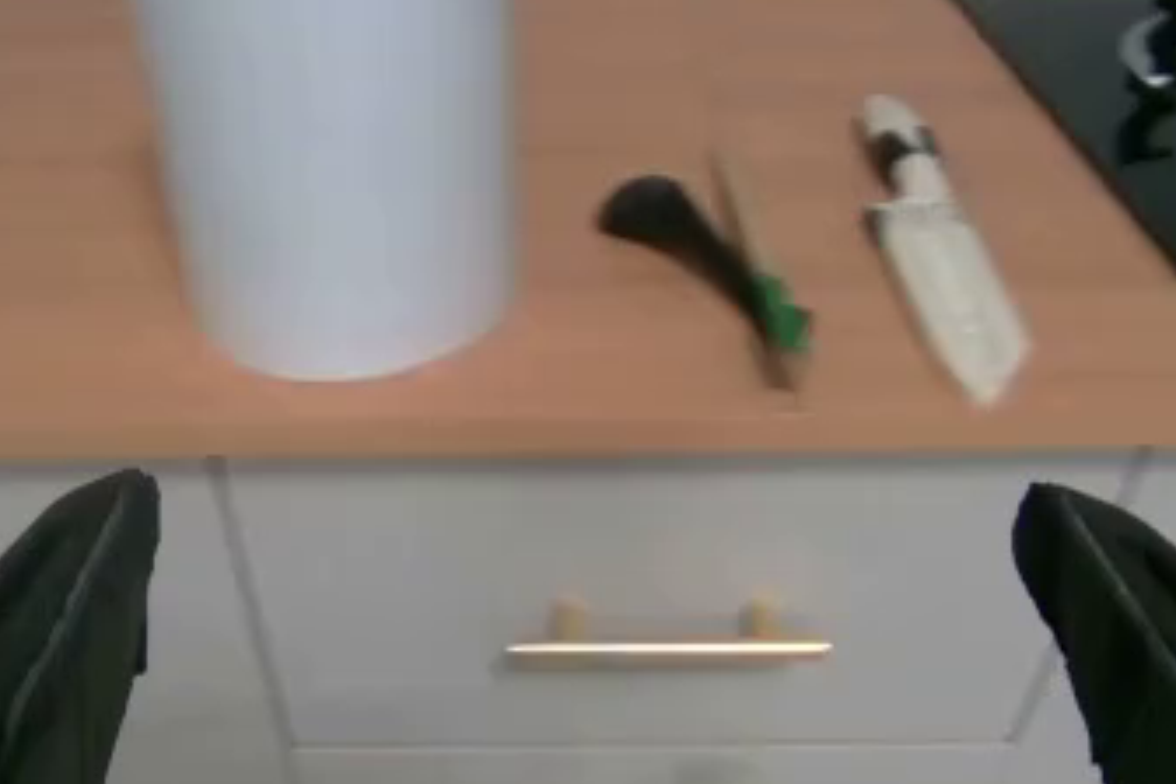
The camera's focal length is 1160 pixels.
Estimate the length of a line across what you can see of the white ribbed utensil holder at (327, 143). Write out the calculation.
Actual size ≈ 12.8 cm
Edges: (162, 149), (508, 138)
Apparent size = √((508 - 162)² + (149 - 138)²) = 346 px
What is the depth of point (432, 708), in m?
0.587
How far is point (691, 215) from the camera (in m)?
0.512
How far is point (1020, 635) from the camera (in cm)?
54.3
